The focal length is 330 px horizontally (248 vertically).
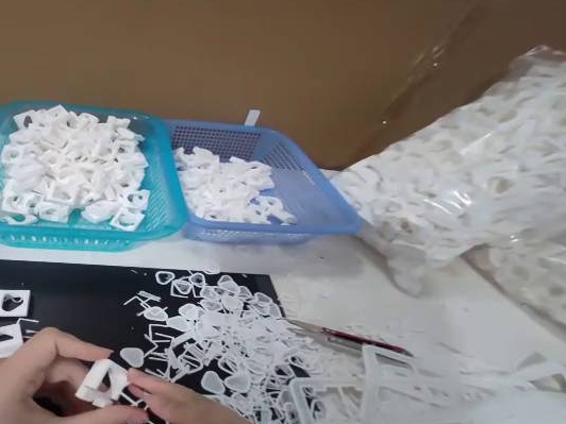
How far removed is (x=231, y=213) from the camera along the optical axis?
1.302 ft

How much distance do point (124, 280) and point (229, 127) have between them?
1.143 feet

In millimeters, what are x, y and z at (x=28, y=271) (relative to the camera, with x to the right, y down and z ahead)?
(-213, 68, 235)

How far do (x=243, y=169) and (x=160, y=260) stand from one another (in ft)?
0.777

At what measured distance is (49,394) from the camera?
154 millimetres

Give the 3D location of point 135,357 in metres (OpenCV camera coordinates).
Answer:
(-0.101, 0.148, 0.222)

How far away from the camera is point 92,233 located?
0.247 m

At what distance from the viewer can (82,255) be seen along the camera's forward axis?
27.2 centimetres

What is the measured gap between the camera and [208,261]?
13.43 inches

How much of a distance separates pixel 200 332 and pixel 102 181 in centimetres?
22.5

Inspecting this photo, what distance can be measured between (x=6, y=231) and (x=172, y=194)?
0.163 m

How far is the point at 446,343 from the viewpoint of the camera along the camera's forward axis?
1.277 feet

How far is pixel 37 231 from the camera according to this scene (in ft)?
0.732

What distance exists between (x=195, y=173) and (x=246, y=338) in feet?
0.859

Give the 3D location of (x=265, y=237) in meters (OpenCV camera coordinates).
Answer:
(-0.018, 0.037, 0.403)

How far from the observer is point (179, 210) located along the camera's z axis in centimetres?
30.1

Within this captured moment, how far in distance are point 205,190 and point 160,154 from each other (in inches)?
3.01

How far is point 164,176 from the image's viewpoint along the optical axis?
343 millimetres
